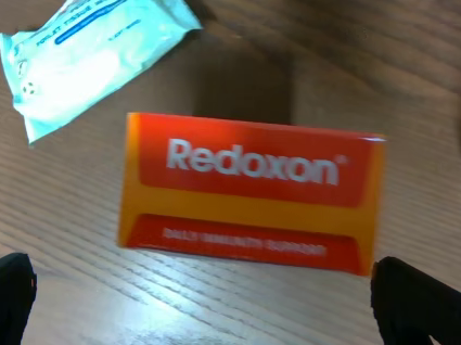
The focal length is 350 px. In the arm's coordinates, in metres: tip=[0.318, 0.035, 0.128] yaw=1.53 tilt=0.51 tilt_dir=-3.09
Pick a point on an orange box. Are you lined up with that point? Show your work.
Orange box: pixel (247, 191)
Going straight down, the gripper lands at: (212, 212)
Error right in the image ≈ 0.013 m
Error up in the image ≈ 0.023 m
Image right, in the arm's axes = (cos(yaw), sin(yaw)) = (cos(1.53), sin(1.53)) = (0.041, 0.999)
Image up, in the arm's axes = (-sin(yaw), cos(yaw)) = (-0.999, 0.041)
Move = error right * image right + error up * image up = 0.013 * (0.041, 0.999) + 0.023 * (-0.999, 0.041) = (-0.022, 0.014) m
Target = tip + move = (0.318, 0.035) + (-0.022, 0.014) = (0.296, 0.049) m
Length of the move = sqrt((-0.022)^2 + 0.014^2) = 0.026 m
Lined up (within 0.02 m)? 0.026 >= 0.02, so no
